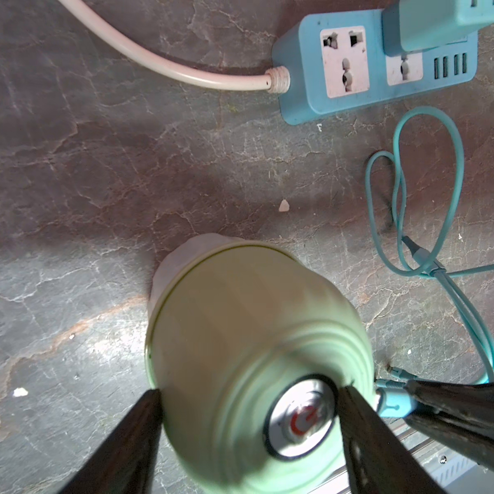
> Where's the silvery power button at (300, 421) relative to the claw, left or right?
right
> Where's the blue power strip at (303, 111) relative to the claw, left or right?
right
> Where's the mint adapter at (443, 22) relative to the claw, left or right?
right
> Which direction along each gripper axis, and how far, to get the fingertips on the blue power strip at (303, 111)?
3.3 cm to the right / 8.0 cm up / 12.5 cm forward
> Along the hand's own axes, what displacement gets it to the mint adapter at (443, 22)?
9.9 cm to the right / 12.0 cm up / 11.2 cm forward
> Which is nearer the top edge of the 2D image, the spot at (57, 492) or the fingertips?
the fingertips
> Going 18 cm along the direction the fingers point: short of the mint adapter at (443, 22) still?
nope
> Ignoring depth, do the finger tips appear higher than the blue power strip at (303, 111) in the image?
nope
